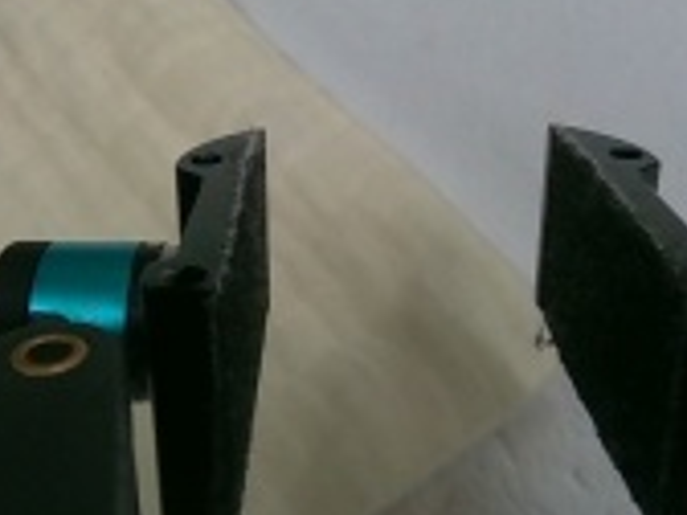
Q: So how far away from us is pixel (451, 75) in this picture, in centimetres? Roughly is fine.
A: 16 cm.
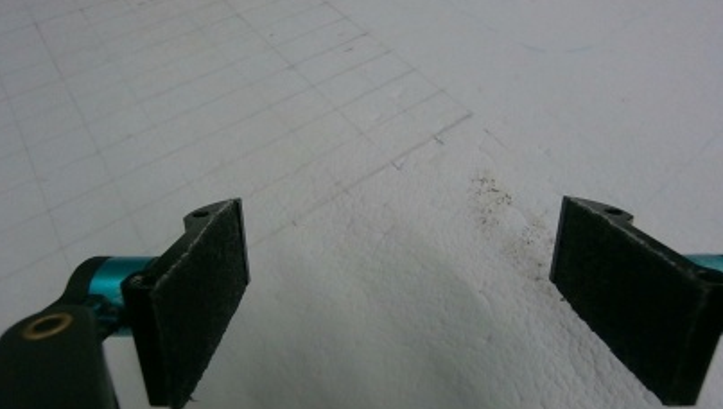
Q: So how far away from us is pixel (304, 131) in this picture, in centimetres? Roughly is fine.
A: 17 cm.
